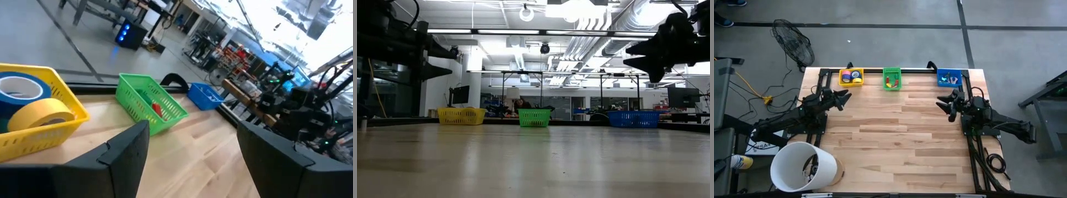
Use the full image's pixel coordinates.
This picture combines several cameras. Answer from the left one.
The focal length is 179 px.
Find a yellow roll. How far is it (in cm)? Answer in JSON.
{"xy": [44, 115], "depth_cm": 19.5}
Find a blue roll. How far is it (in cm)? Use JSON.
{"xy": [20, 90], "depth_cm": 21.9}
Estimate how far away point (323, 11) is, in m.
3.084
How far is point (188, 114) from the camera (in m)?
0.418
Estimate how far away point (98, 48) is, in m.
2.466
